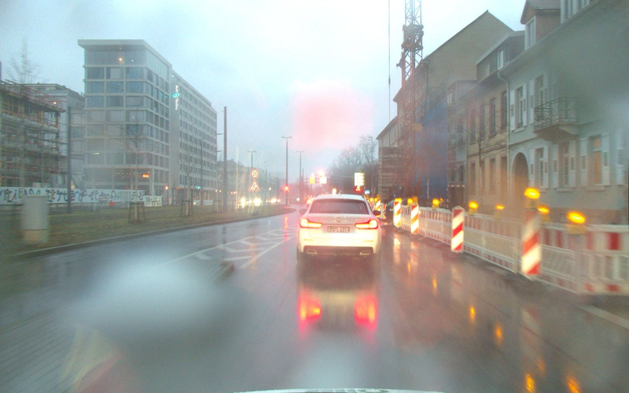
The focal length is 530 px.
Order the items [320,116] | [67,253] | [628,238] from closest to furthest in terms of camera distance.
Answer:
1. [628,238]
2. [320,116]
3. [67,253]

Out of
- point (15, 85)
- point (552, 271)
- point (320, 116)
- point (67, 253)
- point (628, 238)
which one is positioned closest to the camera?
point (628, 238)

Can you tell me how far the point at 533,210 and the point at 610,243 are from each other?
113cm

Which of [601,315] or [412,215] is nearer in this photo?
[601,315]

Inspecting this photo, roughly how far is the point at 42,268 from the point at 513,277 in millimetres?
11457

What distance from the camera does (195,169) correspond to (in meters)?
33.2

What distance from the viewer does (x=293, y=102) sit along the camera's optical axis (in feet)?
110

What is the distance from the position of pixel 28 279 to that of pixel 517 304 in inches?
451

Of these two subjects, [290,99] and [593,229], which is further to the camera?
[290,99]

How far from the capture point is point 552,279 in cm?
837

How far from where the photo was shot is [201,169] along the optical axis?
33.3 meters

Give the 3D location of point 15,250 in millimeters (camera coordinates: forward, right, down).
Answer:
(11961, -6871, 1224)

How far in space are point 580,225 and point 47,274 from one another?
12.6 metres

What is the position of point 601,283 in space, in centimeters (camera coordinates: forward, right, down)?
(768, 409, 125)

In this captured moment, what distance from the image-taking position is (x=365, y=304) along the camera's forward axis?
33.6 feet

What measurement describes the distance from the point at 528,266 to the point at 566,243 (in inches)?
29.7

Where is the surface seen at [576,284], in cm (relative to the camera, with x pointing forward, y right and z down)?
(808, 392, 133)

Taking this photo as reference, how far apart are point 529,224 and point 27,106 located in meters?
14.9

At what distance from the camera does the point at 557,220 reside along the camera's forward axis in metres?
8.06

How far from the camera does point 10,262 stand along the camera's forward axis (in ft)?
35.9

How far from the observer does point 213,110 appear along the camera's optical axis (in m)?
33.0

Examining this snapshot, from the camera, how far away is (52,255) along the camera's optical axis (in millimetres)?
12287

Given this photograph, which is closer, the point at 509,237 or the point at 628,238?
the point at 628,238
